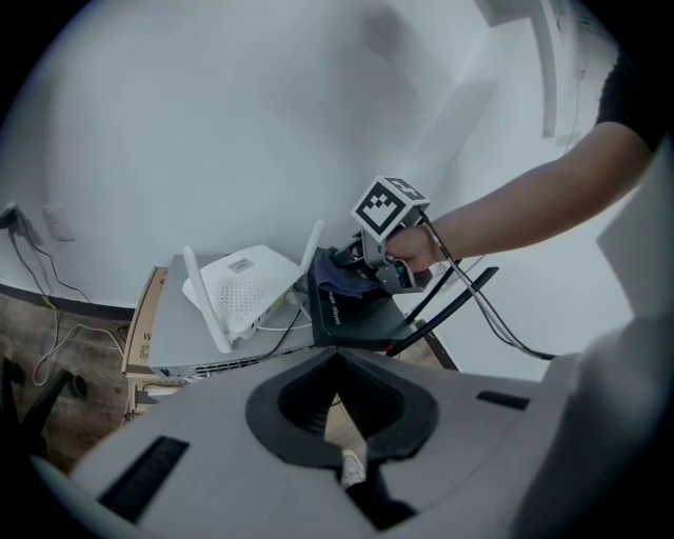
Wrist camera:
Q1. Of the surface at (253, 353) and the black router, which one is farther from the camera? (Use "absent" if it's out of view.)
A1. The black router.

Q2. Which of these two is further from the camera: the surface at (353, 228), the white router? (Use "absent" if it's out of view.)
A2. The surface at (353, 228).

